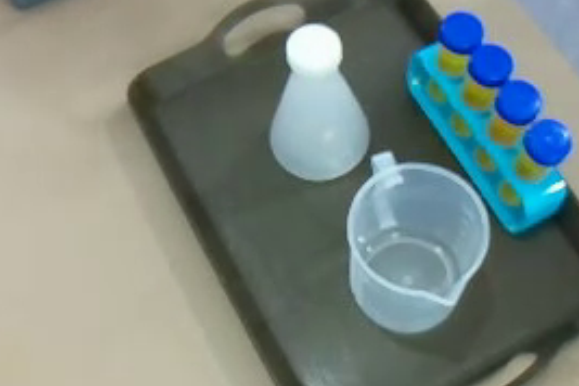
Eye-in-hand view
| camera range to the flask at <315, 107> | 587 mm |
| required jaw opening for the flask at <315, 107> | 67 mm |
